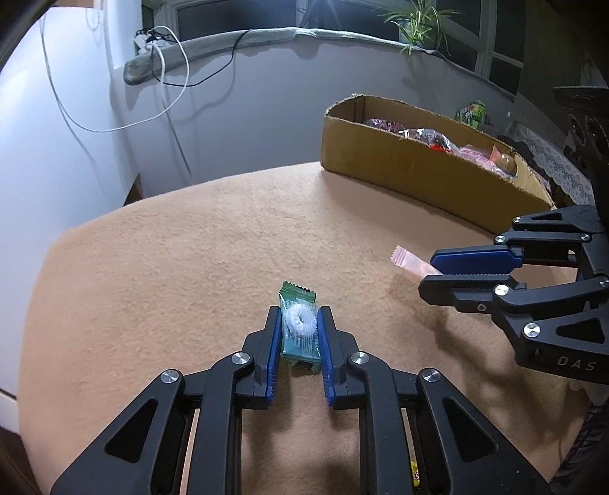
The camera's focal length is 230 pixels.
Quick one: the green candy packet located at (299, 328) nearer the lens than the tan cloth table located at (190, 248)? Yep.
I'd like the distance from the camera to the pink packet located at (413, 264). Depth: 4.8 inches.
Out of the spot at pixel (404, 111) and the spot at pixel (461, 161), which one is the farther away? My answer is the spot at pixel (404, 111).
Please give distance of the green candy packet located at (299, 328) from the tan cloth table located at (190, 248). ~4.4 inches
